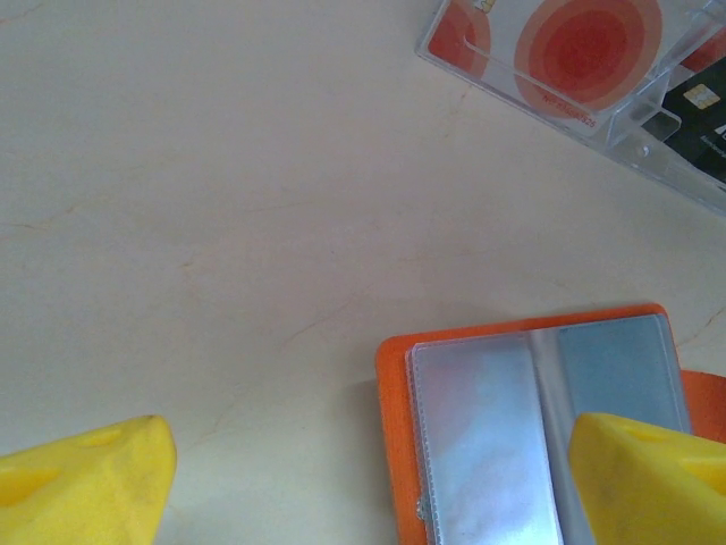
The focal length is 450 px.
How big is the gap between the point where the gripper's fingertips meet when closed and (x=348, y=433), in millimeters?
70

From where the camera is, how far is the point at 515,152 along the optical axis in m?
0.198

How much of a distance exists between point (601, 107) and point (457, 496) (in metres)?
0.175

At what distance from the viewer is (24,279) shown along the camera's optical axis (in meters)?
0.145

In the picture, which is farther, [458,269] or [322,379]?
[458,269]

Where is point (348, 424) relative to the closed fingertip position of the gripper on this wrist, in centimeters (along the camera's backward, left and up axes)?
(-6.6, 0.7, -2.0)

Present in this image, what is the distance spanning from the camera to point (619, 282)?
0.198 m

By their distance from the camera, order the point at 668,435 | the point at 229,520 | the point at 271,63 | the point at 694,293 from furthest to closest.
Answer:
the point at 694,293
the point at 271,63
the point at 229,520
the point at 668,435

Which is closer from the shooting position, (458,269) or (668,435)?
(668,435)

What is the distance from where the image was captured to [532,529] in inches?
5.93

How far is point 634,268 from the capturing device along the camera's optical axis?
20.1cm

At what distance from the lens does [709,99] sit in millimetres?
189

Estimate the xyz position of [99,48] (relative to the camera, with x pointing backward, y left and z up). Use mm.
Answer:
(-165, 99, 84)

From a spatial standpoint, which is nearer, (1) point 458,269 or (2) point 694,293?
(1) point 458,269

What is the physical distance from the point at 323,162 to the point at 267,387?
0.288 feet

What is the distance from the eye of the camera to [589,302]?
192mm

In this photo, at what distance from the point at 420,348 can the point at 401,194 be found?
0.209 feet

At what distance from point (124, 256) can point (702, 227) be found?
25.5 cm

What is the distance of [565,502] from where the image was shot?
156 mm

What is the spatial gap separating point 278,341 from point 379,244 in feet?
0.175

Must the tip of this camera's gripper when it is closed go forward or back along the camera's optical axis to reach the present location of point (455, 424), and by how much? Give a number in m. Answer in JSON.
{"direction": "forward", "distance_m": 0.057}

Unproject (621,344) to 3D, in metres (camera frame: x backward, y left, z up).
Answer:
(-0.185, -0.108, -0.030)

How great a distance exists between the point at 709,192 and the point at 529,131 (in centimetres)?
10.1

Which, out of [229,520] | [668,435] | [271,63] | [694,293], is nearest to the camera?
[668,435]

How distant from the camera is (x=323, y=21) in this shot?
18.9 centimetres

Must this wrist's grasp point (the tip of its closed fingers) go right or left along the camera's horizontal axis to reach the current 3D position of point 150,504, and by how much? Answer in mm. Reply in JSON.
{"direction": "left", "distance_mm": 43}

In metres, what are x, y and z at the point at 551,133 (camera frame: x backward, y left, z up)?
(-0.204, -0.087, 0.064)
